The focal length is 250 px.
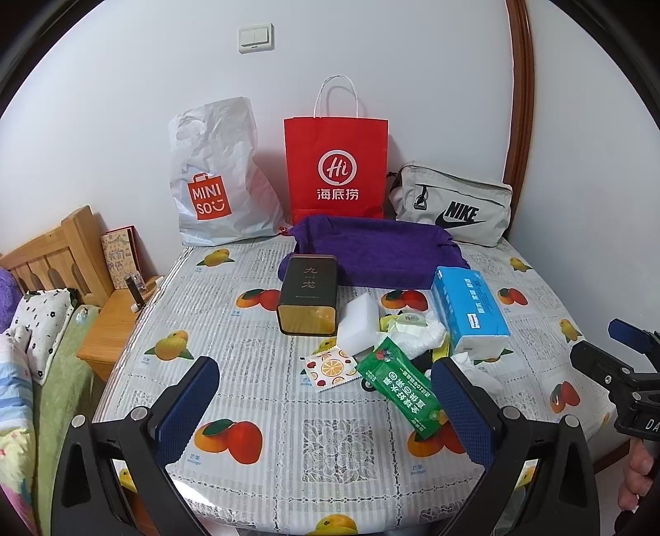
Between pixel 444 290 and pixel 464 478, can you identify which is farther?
pixel 444 290

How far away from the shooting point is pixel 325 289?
348mm

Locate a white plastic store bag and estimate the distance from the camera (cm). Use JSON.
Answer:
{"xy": [218, 181], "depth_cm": 43.8}

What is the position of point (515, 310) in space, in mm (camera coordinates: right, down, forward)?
(372, 46, 394)

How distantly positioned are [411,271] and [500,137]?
641mm

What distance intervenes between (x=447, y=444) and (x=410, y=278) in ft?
0.929

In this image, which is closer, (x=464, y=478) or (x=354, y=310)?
(x=464, y=478)

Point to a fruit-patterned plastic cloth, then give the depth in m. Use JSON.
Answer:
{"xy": [256, 363], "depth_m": 0.324}

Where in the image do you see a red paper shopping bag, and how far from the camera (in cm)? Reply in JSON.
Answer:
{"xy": [336, 169], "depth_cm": 52.5}

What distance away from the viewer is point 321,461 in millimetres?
224

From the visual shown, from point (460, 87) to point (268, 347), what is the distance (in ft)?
2.712

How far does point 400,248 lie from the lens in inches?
21.39

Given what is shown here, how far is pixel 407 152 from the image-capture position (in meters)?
0.619

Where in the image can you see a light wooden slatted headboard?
(49, 256)

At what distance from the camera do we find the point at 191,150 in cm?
38.9

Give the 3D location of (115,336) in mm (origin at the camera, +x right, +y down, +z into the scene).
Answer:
(-621, 147, 546)

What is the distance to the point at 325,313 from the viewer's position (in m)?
0.334

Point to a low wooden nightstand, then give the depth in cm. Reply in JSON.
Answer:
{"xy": [111, 330], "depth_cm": 56.4}

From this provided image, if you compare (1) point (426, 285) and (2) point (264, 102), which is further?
(2) point (264, 102)

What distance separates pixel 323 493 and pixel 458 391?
211mm

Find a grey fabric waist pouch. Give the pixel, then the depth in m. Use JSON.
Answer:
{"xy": [453, 205], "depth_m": 0.547}

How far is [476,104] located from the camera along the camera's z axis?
20.19 inches

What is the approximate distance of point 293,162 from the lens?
519 millimetres
